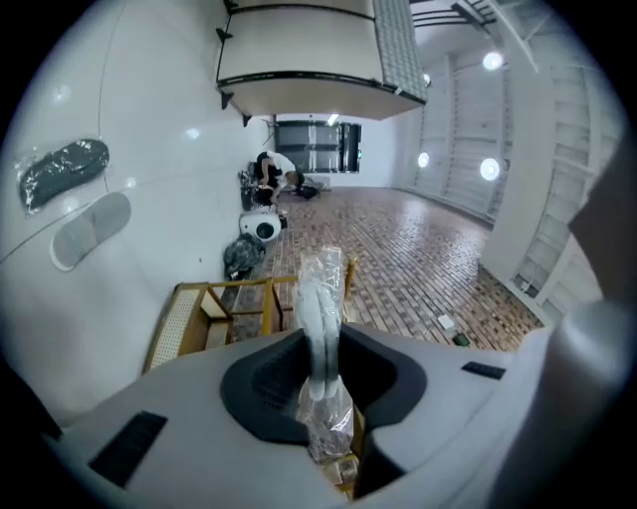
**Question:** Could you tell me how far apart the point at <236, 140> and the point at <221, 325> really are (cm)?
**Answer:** ~167.5 cm

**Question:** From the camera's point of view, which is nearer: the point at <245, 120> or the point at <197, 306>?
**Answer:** the point at <197, 306>

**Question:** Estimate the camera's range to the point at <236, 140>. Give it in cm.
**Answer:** ~122.1 cm

